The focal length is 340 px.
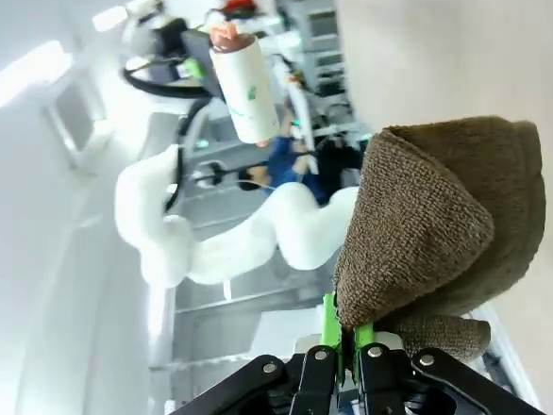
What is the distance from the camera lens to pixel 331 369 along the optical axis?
9.3 cm

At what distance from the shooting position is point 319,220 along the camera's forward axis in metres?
0.734

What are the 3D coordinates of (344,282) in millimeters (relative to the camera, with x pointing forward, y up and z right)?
(123, -28, 25)

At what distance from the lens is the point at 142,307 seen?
9.740 feet

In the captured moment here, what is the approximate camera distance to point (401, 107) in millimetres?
518

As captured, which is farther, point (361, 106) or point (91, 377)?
point (91, 377)

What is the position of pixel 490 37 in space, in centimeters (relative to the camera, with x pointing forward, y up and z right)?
(24.8, 15.9, 19.7)

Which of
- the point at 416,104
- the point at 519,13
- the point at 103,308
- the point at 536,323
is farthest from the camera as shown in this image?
the point at 103,308

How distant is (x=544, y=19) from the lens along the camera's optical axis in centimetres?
17.2

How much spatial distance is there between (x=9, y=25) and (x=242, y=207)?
3.521m

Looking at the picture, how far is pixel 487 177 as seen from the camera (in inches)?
4.46

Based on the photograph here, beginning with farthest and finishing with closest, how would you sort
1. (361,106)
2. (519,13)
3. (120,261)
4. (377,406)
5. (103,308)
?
1. (120,261)
2. (103,308)
3. (361,106)
4. (519,13)
5. (377,406)

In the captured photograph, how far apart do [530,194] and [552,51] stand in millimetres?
170

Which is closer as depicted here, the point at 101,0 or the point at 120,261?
the point at 120,261

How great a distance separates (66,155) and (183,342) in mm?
2260

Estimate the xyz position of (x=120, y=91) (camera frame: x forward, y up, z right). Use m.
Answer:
(3.589, 1.365, -1.818)

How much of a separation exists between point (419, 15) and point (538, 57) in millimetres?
206

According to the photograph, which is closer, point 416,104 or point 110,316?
point 416,104

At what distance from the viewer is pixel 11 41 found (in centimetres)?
173.3

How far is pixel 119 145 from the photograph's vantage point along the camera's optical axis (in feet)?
11.031

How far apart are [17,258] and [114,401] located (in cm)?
122.7

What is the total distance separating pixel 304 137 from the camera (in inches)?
93.22

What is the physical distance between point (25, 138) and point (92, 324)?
1397 millimetres
